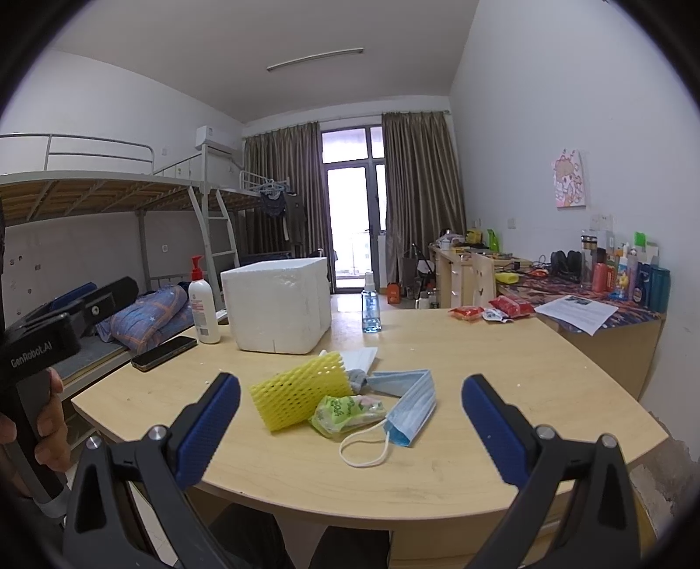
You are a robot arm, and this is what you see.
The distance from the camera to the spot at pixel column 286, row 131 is 3.56 m.
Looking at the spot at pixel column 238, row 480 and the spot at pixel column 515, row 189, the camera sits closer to the spot at pixel column 238, row 480.
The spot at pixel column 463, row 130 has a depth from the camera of 2.75 m.
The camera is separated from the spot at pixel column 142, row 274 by 2.13 m.
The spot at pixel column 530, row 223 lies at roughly 1.52 m from the camera.
